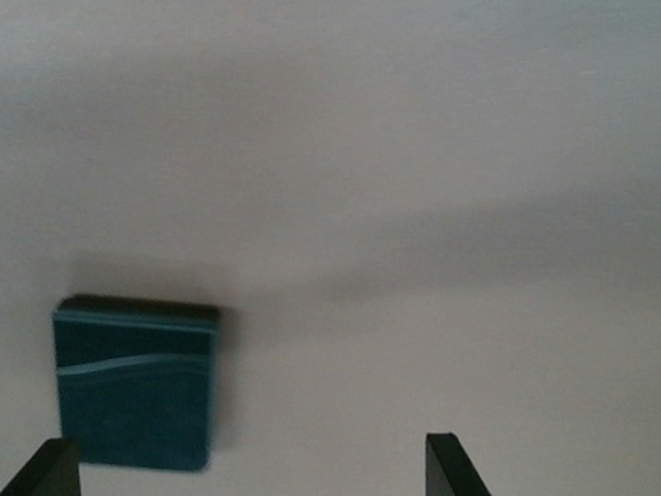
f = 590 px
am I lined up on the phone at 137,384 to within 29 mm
No

